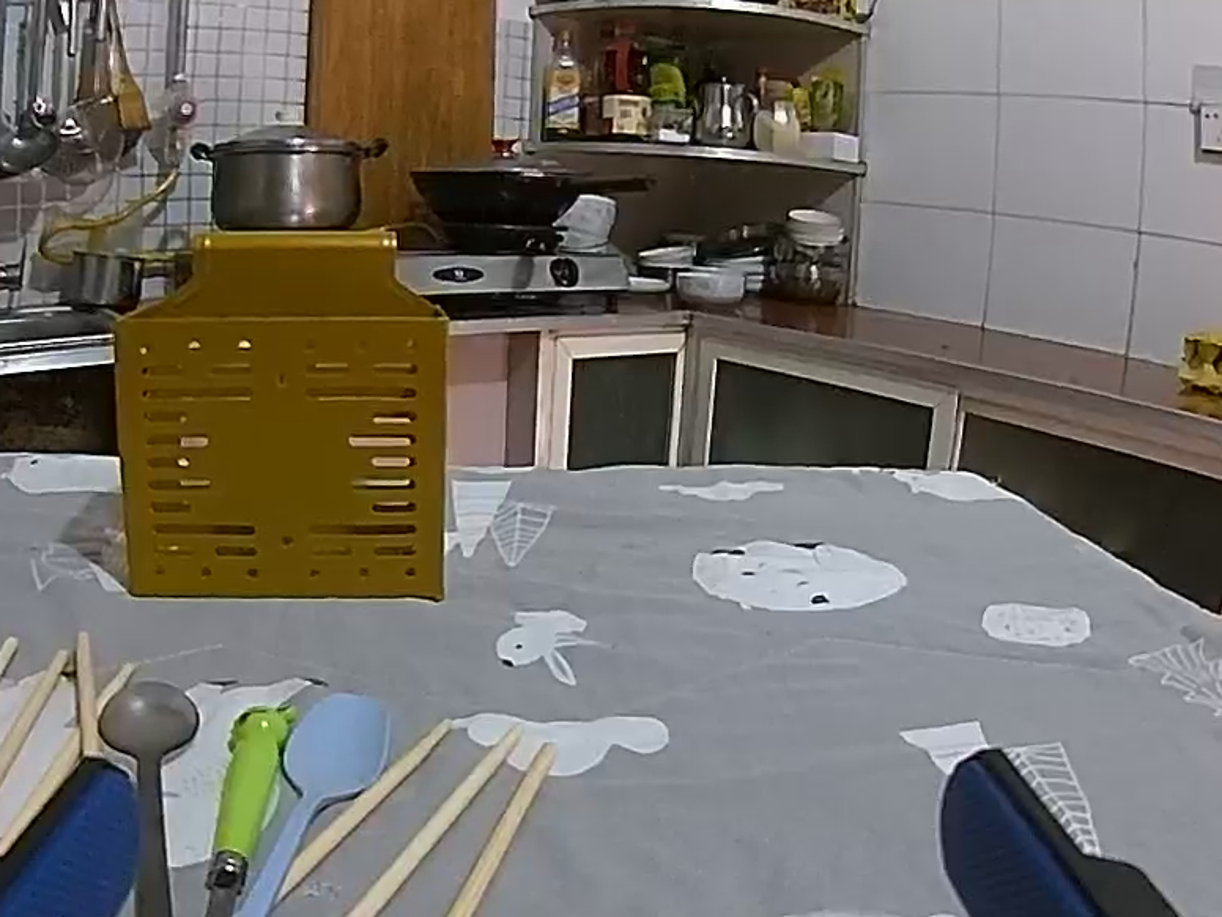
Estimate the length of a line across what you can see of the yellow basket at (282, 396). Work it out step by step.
Real size ~ 15.1 cm
Edge pixels: (118, 412), (444, 414)
Apparent size = sqrt((444 - 118)**2 + (414 - 412)**2) = 326 px
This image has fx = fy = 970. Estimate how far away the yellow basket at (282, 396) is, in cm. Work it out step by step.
Depth = focal length * real size / apparent size = 970 * 15.1 / 326 = 44.9 cm
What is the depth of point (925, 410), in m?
1.375
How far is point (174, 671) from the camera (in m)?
0.362
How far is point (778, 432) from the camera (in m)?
1.640
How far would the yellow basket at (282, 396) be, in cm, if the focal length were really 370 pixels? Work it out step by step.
Depth = focal length * real size / apparent size = 370 * 15.1 / 326 = 17.1 cm
